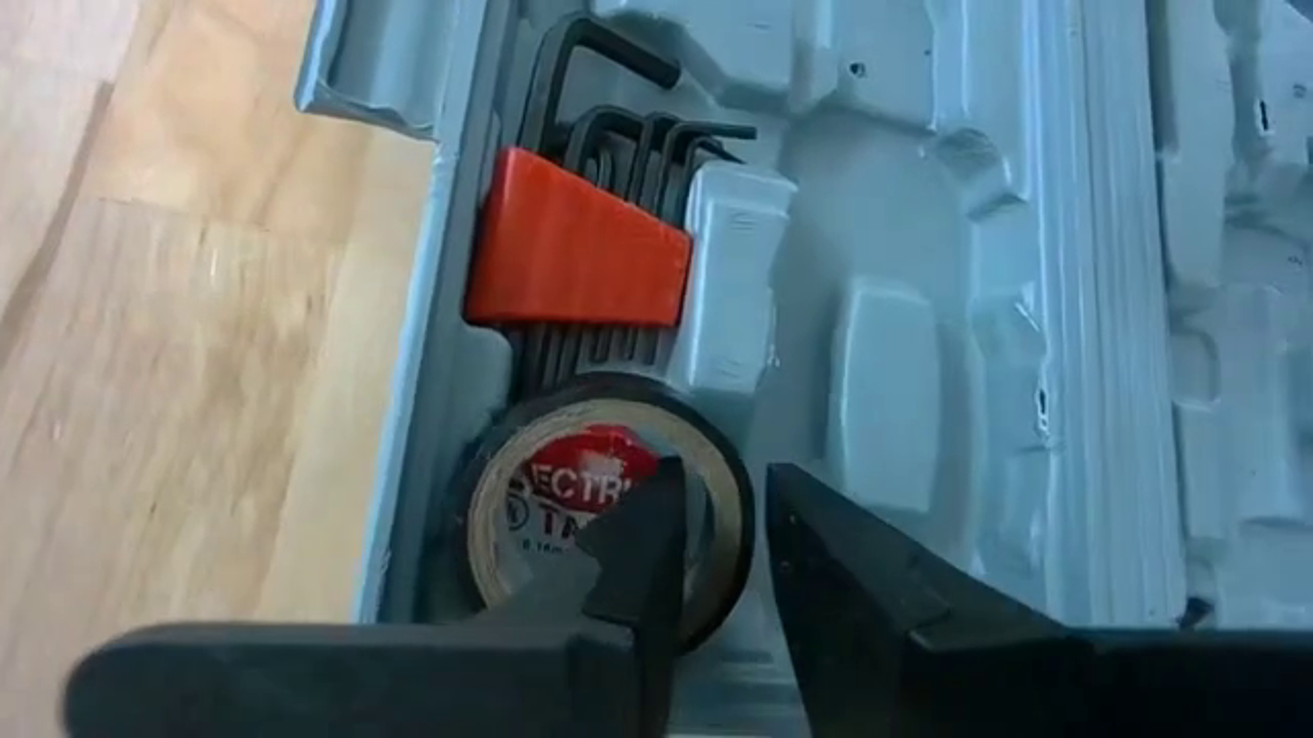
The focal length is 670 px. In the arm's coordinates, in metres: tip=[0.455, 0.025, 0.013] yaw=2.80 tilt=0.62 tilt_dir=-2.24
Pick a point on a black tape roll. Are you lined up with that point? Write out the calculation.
Black tape roll: at (565, 515)
Where the gripper would land if lowered vertically: (723, 490)
Error right in the image ≈ -0.026 m
Error up in the image ≈ -0.004 m
Image right, in the arm's axes = (cos(yaw), sin(yaw)) = (cos(2.80), sin(2.80)) = (-0.942, 0.335)
Image up, in the arm's axes = (-sin(yaw), cos(yaw)) = (-0.335, -0.942)
Move = error right × image right + error up × image up = -0.026 × (-0.942, 0.335) + (-0.004) × (-0.335, -0.942) = (0.026, -0.005) m
Target = tip + move = (0.455, 0.025) + (0.026, -0.005) = (0.481, 0.020) m
Length of the move = √(0.026² + (-0.005)²) = 0.026 m
Lined up (within 0.02 m)? 0.026 ≥ 0.02, so no
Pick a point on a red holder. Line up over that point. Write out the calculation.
Red holder: at (577, 255)
Where the gripper would land if lowered vertically: (723, 490)
Error right in the image ≈ -0.025 m
Error up in the image ≈ 0.036 m
Image right, in the arm's axes = (cos(yaw), sin(yaw)) = (cos(2.80), sin(2.80)) = (-0.942, 0.335)
Image up, in the arm's axes = (-sin(yaw), cos(yaw)) = (-0.335, -0.942)
Move = error right × image right + error up × image up = -0.025 × (-0.942, 0.335) + 0.036 × (-0.335, -0.942) = (0.011, -0.042) m
Target = tip + move = (0.455, 0.025) + (0.011, -0.042) = (0.466, -0.017) m
Length of the move = √(0.011² + (-0.042)²) = 0.043 m
Lined up to begin with (within 0.02 m)? 0.043 ≥ 0.02, so no
